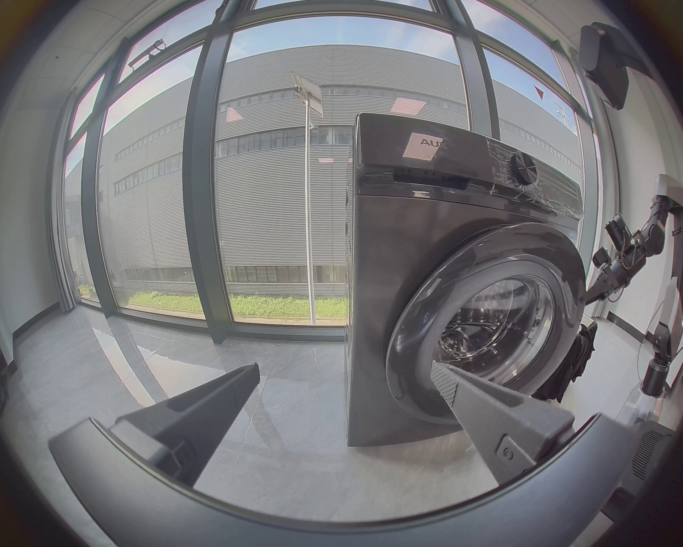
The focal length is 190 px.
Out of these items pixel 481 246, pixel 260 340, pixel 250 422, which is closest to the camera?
pixel 481 246

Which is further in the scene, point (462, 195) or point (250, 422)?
point (250, 422)

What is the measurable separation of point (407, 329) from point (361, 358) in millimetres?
107

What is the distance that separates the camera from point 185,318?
1005mm

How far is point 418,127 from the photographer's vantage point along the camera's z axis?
19.7 centimetres

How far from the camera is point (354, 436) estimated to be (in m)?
0.41

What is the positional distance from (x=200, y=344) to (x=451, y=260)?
1221 millimetres

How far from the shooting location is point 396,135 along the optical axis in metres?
0.20

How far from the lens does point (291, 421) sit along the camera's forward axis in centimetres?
52.7

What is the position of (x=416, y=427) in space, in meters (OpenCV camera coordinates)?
(0.212, 0.428, 0.399)

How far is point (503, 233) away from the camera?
212mm

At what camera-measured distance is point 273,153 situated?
74.0cm

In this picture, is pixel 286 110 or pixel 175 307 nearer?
pixel 286 110

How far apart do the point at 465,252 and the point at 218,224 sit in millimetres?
1035

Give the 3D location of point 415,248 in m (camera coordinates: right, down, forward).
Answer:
(0.106, -0.035, 0.249)

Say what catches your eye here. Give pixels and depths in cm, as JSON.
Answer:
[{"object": "machine", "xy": [455, 286], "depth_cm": 24.1}]

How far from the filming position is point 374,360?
0.31 meters

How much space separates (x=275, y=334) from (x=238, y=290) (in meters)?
0.32
